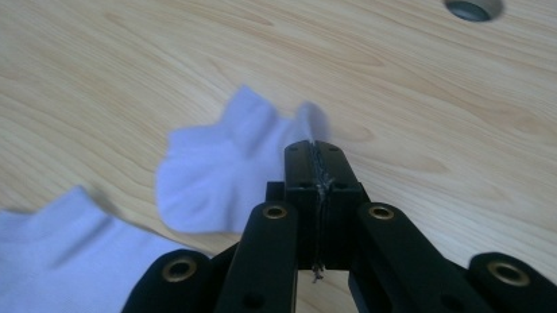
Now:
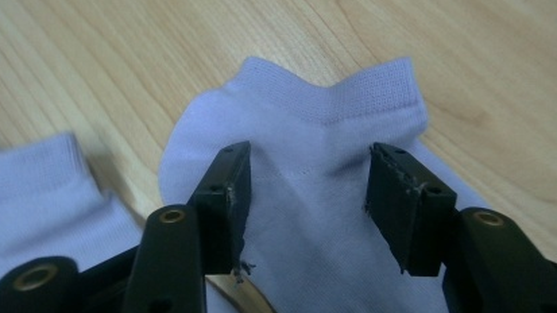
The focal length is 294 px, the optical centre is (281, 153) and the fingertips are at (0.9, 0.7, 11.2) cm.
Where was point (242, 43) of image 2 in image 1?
[169, 110]
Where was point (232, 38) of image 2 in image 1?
[162, 109]
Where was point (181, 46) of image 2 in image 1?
[133, 122]
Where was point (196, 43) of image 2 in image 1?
[142, 118]
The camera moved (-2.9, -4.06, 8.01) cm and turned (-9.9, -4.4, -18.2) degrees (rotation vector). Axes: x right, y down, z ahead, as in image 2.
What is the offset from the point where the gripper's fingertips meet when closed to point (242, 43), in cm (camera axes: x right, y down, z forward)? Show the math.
Match in image 1: (169, 110)
Lens distortion: small
Without the rotation = (169, 110) rotated by (9.9, 4.4, 18.2) degrees = (216, 28)
Disparity in x = 216 − 242 = -26 px
Pixels from centre = 216 − 281 = -65 px
Depth = (focal length × move right − pixels from centre × move ahead) ÷ disparity = (294 × (-2.9) − (-65) × 8.01) ÷ (-26) = (-852.6 − (-520.65)) ÷ (-26) = -331.95 ÷ (-26) = 12.8 cm
Right of the camera = (x − centre x) × depth ÷ focal length = (242 − 281) × 12.8 ÷ 294 = -1.7 cm
Down from the camera = (y − centre y) × depth ÷ focal length = (43 − 153) × 12.8 ÷ 294 = -4.8 cm
From the fingertips = (right, down, depth) − fingertips = (-1.7, -4.8, 12.8) − (0.9, 0.7, 11.2) = (-2.6, -5.5, 1.6) cm
Is that point where the fingertips would close? no
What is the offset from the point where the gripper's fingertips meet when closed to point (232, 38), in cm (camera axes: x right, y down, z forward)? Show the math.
Match in image 1: (162, 109)
Lens distortion: small
Without the rotation = (162, 109) rotated by (9.9, 4.4, 18.2) degrees = (210, 25)
Disparity in x = 210 − 232 = -22 px
Pixels from centre = 210 − 281 = -71 px
Depth = (focal length × move right − pixels from centre × move ahead) ÷ disparity = (294 × (-2.9) − (-71) × 8.01) ÷ (-22) = (-852.6 − (-568.71)) ÷ (-22) = -283.89 ÷ (-22) = 12.9 cm
Right of the camera = (x − centre x) × depth ÷ focal length = (232 − 281) × 12.9 ÷ 294 = -2.1 cm
Down from the camera = (y − centre y) × depth ÷ focal length = (38 − 153) × 12.9 ÷ 294 = -5.0 cm
From the fingertips = (right, down, depth) − fingertips = (-2.1, -5.0, 12.9) − (0.9, 0.7, 11.2) = (-3.0, -5.7, 1.7) cm
Is that point where the fingertips would close? no
